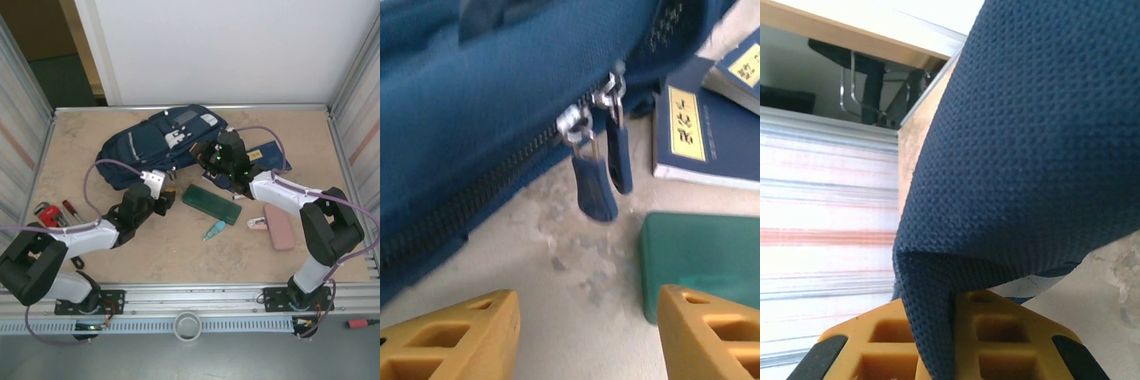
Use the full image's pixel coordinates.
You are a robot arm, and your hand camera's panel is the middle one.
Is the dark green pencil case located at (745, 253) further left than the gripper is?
Nope.
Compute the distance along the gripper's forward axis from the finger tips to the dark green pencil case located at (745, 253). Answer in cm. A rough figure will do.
9
